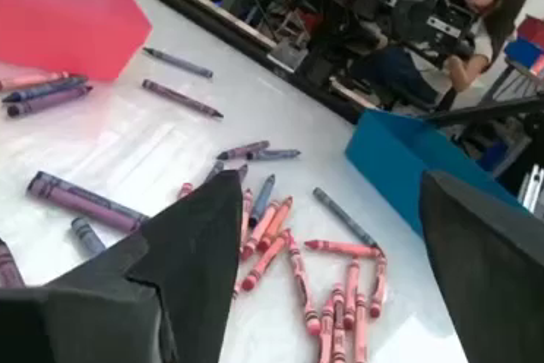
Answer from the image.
Suppose a cable pulls the pink-red crayon at pixel (280,240) and the purple crayon at pixel (0,255) toward the lens at the same speed. Does the pink-red crayon at pixel (280,240) arrive first? -> No.
If the gripper traveled in a straight line from the camera to each object, which trip would be shorter, the purple crayon at pixel (0,255) or the pink-red crayon at pixel (280,240)? -> The purple crayon.
If paper is unrolled rightward across the image from beyond both, which of the purple crayon at pixel (0,255) or the pink-red crayon at pixel (280,240) vanishes under it second? -> The pink-red crayon.
Suppose someone rolled the pink-red crayon at pixel (280,240) directly at the purple crayon at pixel (0,255). Would it head toward the right or left of the photo? -> Left.
